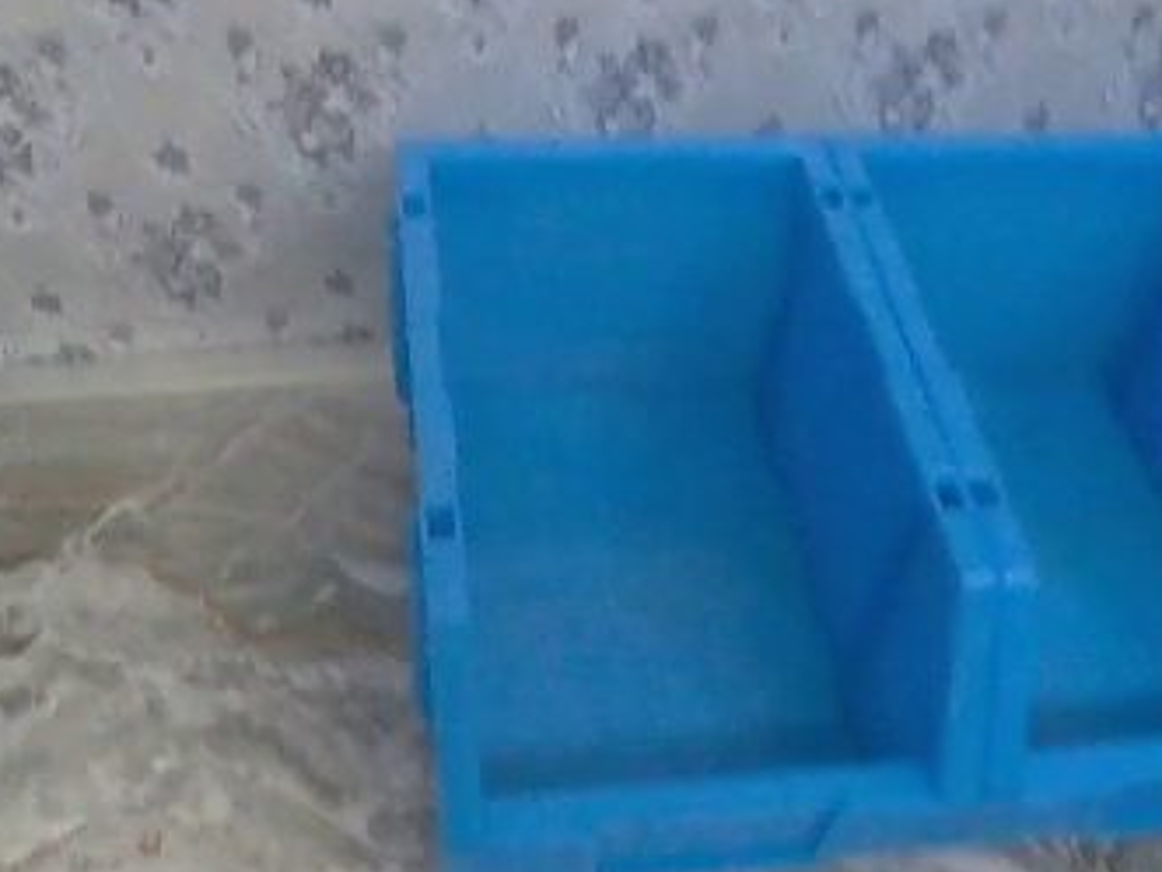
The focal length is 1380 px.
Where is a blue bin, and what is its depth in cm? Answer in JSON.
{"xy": [712, 593], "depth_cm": 49.3}
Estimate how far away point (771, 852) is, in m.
0.40
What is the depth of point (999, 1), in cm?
52.5
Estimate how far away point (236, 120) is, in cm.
50.3
